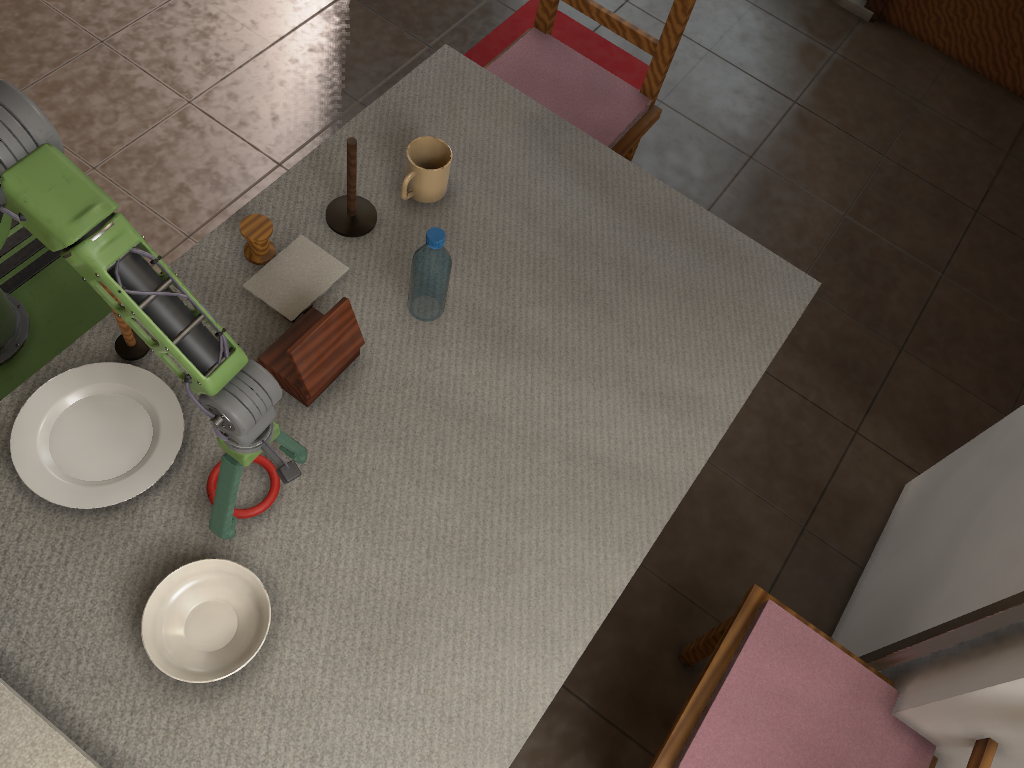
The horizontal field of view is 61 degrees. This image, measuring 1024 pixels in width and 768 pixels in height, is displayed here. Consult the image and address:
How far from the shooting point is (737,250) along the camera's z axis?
1.837 m

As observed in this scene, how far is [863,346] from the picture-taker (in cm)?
274.6

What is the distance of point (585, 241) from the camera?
70.14 inches

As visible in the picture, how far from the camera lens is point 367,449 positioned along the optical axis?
148.5 centimetres

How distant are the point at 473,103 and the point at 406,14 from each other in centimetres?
143.9

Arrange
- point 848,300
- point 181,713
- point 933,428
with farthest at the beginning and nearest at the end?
point 848,300, point 933,428, point 181,713

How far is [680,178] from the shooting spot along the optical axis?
9.727 feet

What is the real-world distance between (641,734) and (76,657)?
1.318 m

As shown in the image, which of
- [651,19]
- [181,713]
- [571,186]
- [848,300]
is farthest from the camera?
[651,19]

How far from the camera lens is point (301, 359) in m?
1.398

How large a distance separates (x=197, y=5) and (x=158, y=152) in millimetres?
674

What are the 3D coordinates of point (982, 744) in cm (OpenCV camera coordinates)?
(82.9, 63.5, 153.2)

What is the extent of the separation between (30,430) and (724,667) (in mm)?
1319

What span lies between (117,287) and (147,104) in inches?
81.22

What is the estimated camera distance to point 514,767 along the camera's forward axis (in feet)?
6.530

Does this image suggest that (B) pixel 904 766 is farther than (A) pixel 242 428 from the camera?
Yes

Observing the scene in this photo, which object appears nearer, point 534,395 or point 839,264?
point 534,395

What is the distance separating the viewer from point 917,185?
3.141 metres

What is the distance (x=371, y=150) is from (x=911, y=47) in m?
2.720

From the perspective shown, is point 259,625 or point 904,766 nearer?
point 259,625

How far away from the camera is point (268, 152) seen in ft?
8.946

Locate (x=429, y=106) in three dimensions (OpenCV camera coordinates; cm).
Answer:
(-17.9, -60.4, 189.1)

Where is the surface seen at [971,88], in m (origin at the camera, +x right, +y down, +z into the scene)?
(1.831, -1.177, 3.462)
